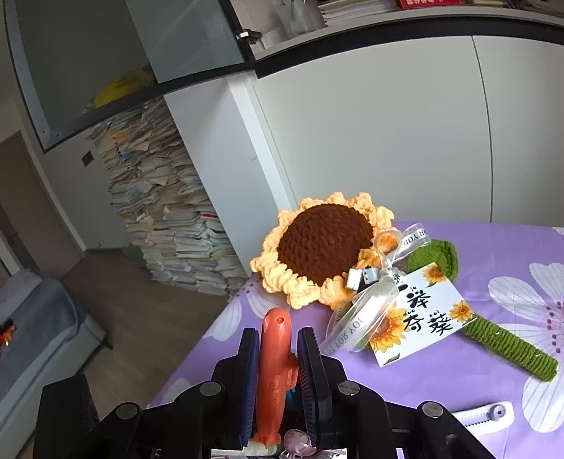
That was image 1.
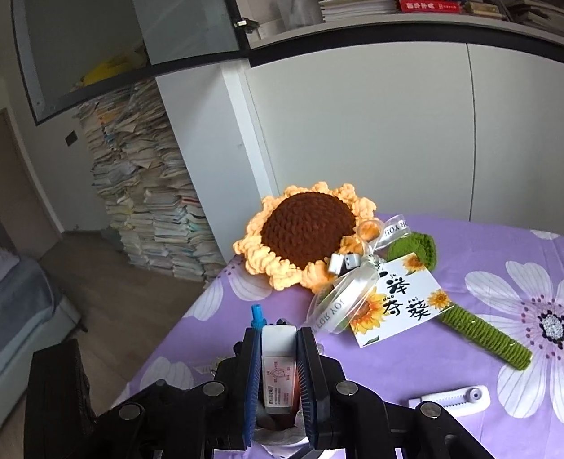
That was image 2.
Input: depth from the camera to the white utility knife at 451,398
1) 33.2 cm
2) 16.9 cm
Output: 2) 16.9 cm
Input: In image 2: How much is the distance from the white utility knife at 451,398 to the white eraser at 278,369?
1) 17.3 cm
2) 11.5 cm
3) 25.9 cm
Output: 1) 17.3 cm
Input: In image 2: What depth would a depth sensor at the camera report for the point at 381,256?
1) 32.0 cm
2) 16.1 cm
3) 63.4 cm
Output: 1) 32.0 cm
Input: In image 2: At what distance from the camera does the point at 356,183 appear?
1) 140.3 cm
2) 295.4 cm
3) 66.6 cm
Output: 3) 66.6 cm
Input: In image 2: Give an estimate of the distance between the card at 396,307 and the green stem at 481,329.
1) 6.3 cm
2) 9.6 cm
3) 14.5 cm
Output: 2) 9.6 cm
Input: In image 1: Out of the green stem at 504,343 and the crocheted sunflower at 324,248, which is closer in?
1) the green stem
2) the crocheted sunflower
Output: 1) the green stem
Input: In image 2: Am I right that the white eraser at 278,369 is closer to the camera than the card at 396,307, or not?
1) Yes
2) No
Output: 1) Yes
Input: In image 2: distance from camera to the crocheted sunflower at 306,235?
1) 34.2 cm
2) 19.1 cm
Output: 1) 34.2 cm
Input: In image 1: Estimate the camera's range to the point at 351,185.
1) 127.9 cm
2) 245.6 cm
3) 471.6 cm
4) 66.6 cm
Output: 4) 66.6 cm
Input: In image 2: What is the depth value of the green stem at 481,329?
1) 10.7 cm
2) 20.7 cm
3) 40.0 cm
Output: 2) 20.7 cm
